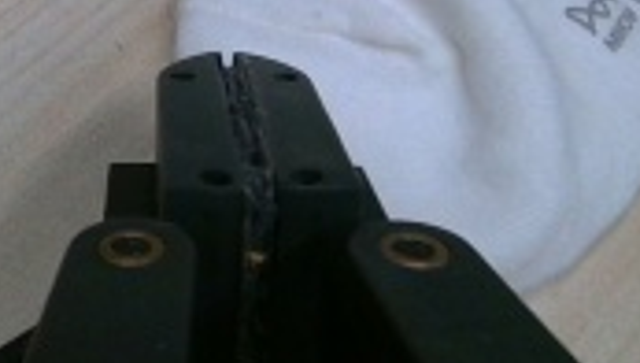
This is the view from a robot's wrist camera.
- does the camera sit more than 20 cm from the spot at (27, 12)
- no
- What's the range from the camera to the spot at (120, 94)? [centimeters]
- It's roughly 11.3 cm from the lens.
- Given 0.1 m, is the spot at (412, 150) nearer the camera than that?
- no
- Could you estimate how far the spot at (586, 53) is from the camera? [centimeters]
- The camera is 14.3 cm from the spot at (586, 53).
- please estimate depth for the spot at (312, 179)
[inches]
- Its depth is about 3.1 in.
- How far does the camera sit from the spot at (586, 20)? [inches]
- It's 5.7 in away.
